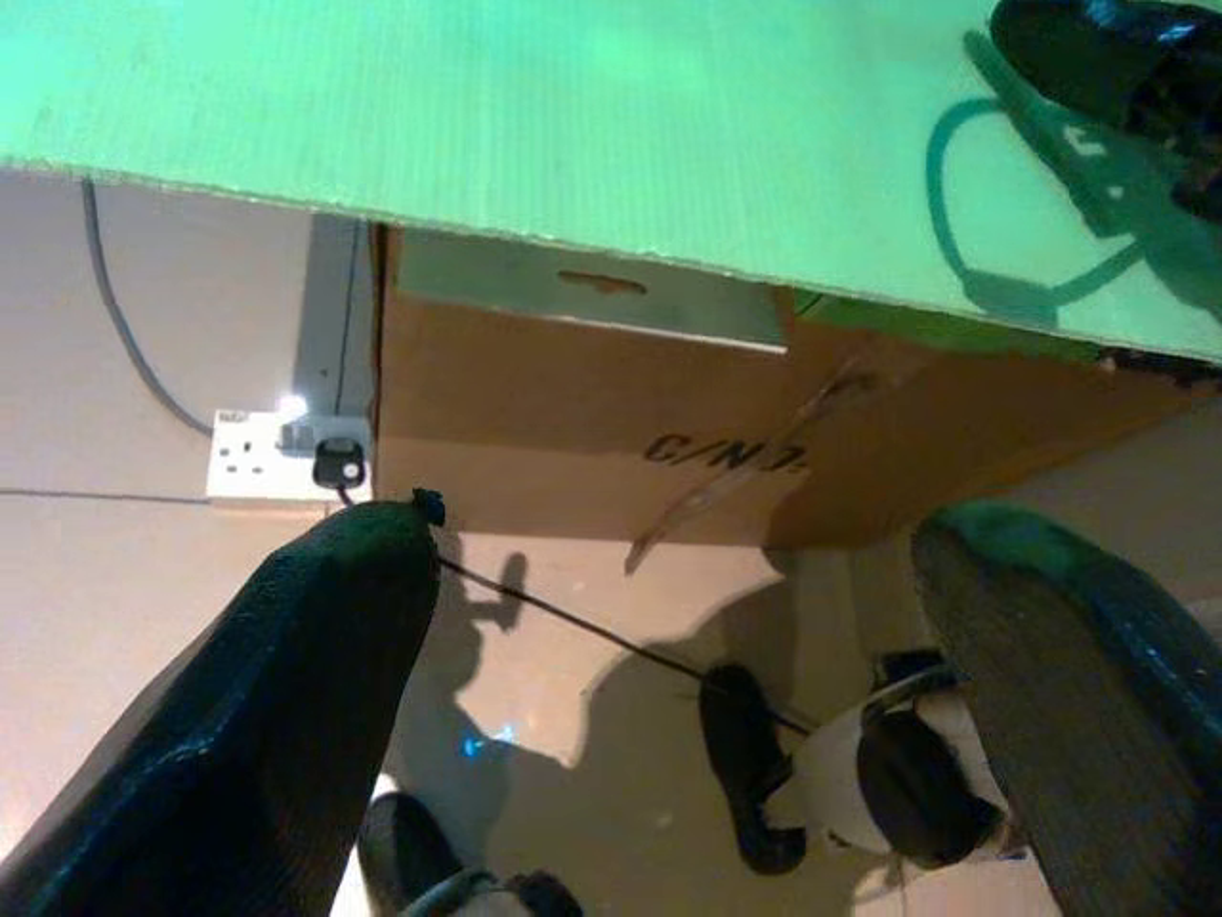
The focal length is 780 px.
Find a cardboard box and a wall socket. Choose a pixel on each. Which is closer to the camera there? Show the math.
Cardboard box: pixel (569, 428), depth ≈ 49.1 cm
Wall socket: pixel (260, 463), depth ≈ 67.2 cm
Depths: 49.1 < 67.2
Answer: cardboard box
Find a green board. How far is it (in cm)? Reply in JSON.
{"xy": [812, 144], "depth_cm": 21.1}
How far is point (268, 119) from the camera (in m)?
0.159
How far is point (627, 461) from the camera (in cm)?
55.7
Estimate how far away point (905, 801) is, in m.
0.422
